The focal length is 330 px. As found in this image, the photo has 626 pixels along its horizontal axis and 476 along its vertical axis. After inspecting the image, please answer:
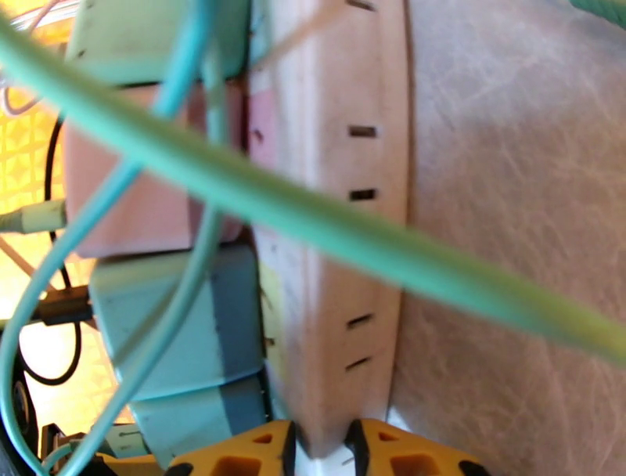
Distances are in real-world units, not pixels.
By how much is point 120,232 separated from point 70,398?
0.76m

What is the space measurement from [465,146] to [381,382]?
67 mm

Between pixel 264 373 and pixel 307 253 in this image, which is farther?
pixel 264 373

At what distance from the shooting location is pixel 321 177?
0.06 m

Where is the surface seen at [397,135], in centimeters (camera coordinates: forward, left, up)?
(6.9, -1.6, 2.7)

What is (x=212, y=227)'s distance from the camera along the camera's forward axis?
78mm

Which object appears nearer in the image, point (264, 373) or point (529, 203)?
point (529, 203)

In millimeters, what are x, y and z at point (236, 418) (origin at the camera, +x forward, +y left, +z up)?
(100, 30, -56)

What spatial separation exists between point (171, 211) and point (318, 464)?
3.33 inches

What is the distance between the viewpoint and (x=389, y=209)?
0.240ft

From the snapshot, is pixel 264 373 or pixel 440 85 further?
pixel 264 373

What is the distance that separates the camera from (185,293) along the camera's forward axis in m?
0.08

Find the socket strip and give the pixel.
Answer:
[332, 313]

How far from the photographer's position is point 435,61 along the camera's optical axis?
0.06 meters

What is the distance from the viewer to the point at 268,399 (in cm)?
10.8

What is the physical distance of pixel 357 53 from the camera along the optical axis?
0.06 metres

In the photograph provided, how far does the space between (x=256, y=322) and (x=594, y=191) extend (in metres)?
0.09

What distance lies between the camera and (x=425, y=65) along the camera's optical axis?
6.3 cm
